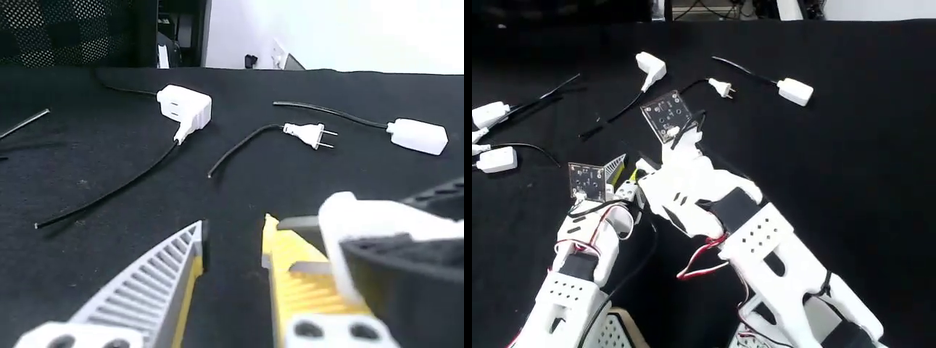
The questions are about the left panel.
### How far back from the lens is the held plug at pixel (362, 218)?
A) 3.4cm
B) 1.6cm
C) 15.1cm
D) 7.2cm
D)

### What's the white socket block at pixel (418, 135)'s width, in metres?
0.032m

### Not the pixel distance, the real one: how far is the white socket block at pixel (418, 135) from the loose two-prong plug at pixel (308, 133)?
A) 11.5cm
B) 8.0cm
A)

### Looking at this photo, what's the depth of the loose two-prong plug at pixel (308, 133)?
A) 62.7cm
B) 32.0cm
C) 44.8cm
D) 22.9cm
B)

